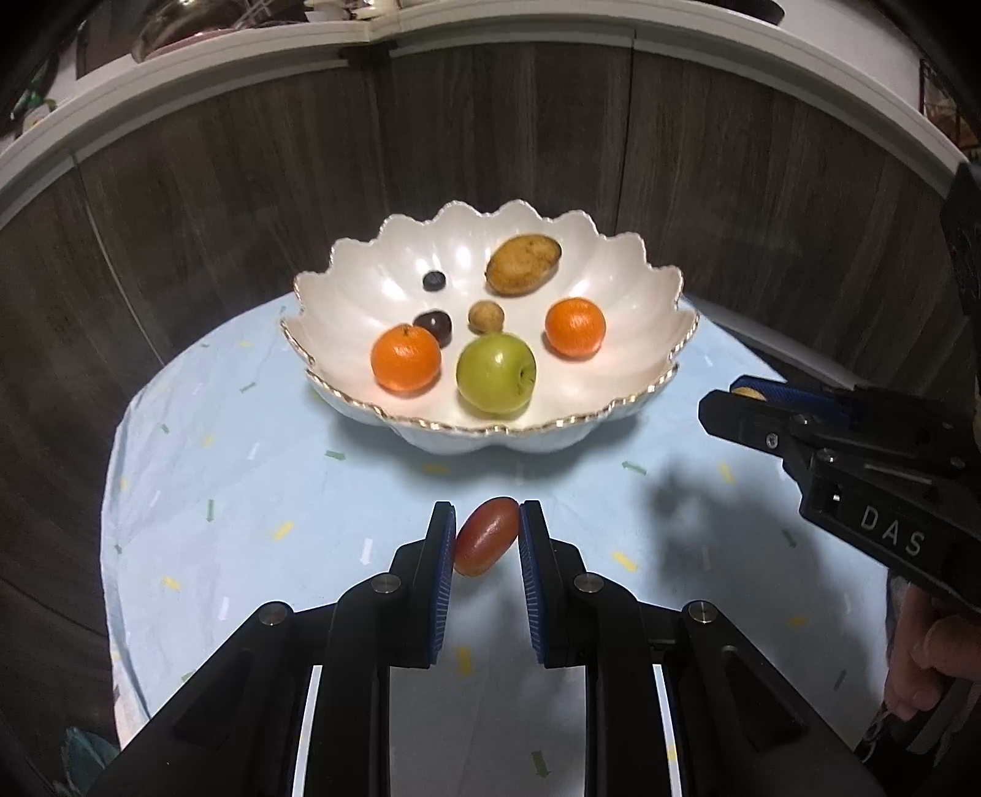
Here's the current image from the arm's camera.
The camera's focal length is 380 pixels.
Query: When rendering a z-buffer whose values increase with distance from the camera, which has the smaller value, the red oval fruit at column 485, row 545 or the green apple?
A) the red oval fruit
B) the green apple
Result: A)
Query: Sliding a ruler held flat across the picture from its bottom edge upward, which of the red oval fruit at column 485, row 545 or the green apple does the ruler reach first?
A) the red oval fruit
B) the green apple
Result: A)
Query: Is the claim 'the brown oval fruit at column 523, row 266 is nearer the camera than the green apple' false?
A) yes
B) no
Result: A)
